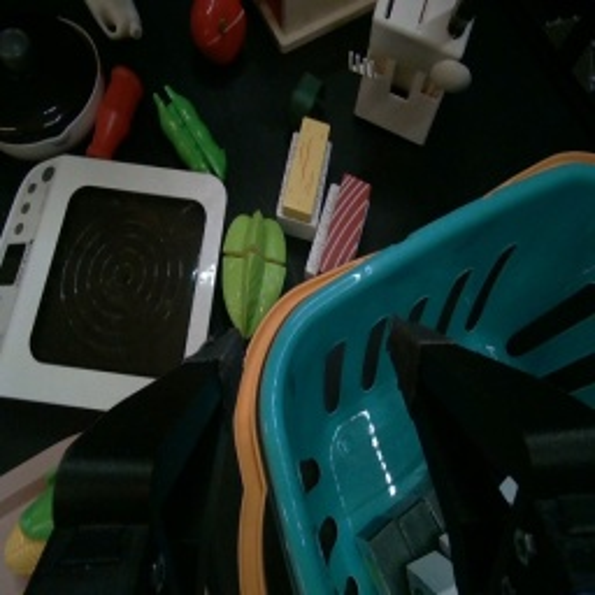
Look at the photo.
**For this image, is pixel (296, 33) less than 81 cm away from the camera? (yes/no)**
Yes

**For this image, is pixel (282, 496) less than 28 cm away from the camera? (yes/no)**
Yes

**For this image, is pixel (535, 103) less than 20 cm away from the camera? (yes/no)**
No

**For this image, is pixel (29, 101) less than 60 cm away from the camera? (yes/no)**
Yes

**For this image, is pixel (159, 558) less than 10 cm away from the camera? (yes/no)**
Yes

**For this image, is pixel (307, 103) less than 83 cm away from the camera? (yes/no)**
Yes

